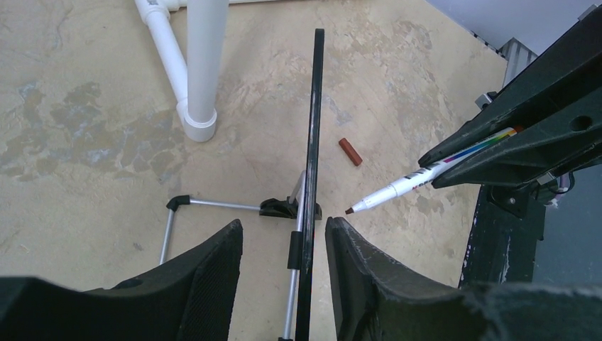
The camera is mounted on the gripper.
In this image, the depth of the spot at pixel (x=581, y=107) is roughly 16.2 cm.
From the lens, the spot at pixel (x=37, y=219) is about 28.5 cm away.
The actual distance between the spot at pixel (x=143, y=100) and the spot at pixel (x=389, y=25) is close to 42.1 cm.
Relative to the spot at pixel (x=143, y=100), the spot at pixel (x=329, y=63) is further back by 10.7 cm.
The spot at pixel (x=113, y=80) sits 35.1 cm from the camera.
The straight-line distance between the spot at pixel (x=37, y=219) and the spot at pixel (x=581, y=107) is 42.8 cm.
